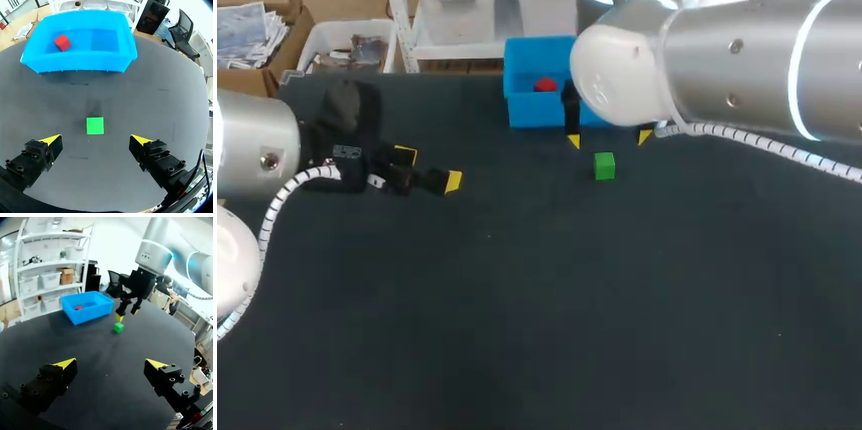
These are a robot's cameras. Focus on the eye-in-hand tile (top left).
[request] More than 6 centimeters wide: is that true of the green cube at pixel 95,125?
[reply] no
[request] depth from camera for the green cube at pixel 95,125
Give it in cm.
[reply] It's roughly 15.4 centimeters from the lens.
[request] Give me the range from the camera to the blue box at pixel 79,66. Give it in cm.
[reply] I'd estimate 17.8 centimeters.
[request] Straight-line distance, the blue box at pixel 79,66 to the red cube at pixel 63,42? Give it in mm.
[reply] My estimate is 79 millimeters.
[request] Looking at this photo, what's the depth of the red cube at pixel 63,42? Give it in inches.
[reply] The camera is 6.8 inches from the red cube at pixel 63,42.
